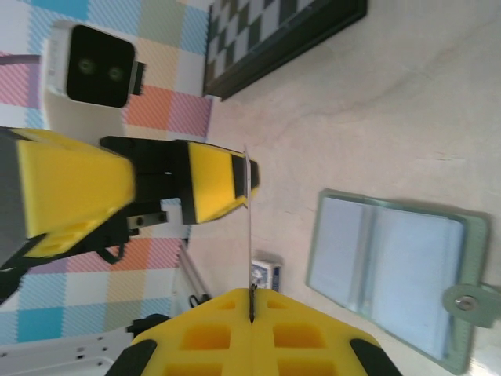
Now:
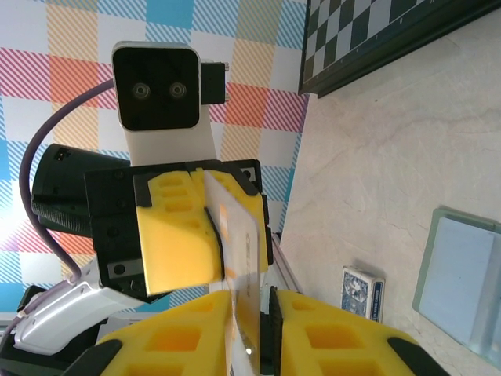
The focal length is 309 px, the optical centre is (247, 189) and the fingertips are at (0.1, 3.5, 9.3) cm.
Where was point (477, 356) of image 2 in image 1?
[355, 314]
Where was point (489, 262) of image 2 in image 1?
[359, 230]
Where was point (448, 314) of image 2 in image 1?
[332, 282]
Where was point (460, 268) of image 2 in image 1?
[340, 239]
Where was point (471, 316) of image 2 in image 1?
[349, 280]
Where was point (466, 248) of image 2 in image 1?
[344, 221]
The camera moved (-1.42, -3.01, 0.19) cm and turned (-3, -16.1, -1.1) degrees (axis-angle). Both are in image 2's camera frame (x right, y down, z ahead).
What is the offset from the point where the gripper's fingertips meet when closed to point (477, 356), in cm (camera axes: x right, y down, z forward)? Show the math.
Match in image 1: (355, 314)
Lens distortion: small
With the camera's turn undone = (355, 314) rotated by (3, 16.1, 1.1) degrees = (460, 316)
Parallax in y = 316 - 356 = -40 px
Pixels from centre = 316 - 189 = 127 px
Depth = (focal length · move down - pixels from centre · move ahead) / parallax = (309 · (-3.01) - 127 · 0.19) / (-40) = (-930.09 - 24.13) / (-40) = -954.22 / (-40) = 23.9 cm
Right of the camera ≈ 18.0 cm
Down from the camera ≈ 13.1 cm
Offset = (right, down, depth) - fingertips = (18.0, 13.1, 23.9) - (0.1, 3.5, 9.3) = (17.9, 9.6, 14.6) cm
If I closed now, would that point be between the fingertips? no
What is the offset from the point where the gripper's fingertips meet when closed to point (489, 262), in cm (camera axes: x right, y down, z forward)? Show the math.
Match in image 1: (359, 230)
Lens distortion: small
With the camera's turn undone = (359, 230) rotated by (3, 16.1, 1.1) degrees = (470, 222)
Parallax in y = 222 - 262 = -40 px
Pixels from centre = 222 - 189 = 33 px
Depth = (focal length · move down - pixels from centre · move ahead) / parallax = (309 · (-3.01) - 33 · 0.19) / (-40) = (-930.09 - 6.27) / (-40) = -936.36 / (-40) = 23.4 cm
Right of the camera ≈ 18.6 cm
Down from the camera ≈ 5.6 cm
Offset = (right, down, depth) - fingertips = (18.6, 5.6, 23.4) - (0.1, 3.5, 9.3) = (18.5, 2.1, 14.1) cm
If I closed now, would that point be between the fingertips? no
